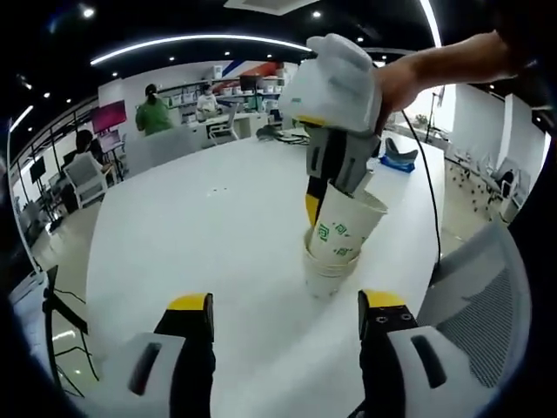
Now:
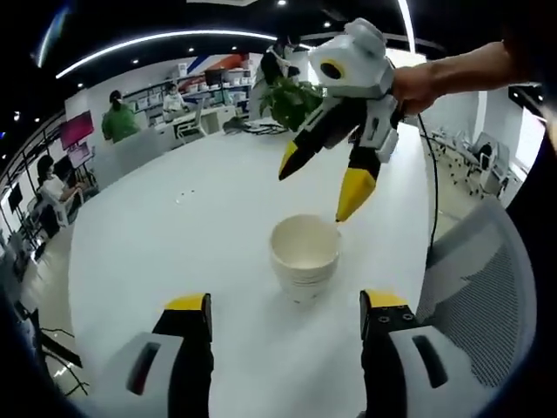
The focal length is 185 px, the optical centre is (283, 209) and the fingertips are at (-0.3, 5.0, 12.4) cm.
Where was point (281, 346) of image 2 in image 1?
[287, 340]
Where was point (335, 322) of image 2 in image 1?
[338, 324]
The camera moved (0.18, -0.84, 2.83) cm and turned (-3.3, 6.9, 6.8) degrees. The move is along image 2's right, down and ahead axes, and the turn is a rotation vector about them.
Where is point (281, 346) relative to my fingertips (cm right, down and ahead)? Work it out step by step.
In image 1: (287, 340)
Lens distortion: too large to triangulate
Estimated depth ≈ 18.8 cm
Right of the camera ≈ -0.2 cm
Down from the camera ≈ 17.4 cm
From the fingertips = (right, down, depth) - fingertips = (-0.2, 17.4, 18.8) - (-0.3, 5.0, 12.4) = (0.1, 12.4, 6.4) cm
Between the fingers? no
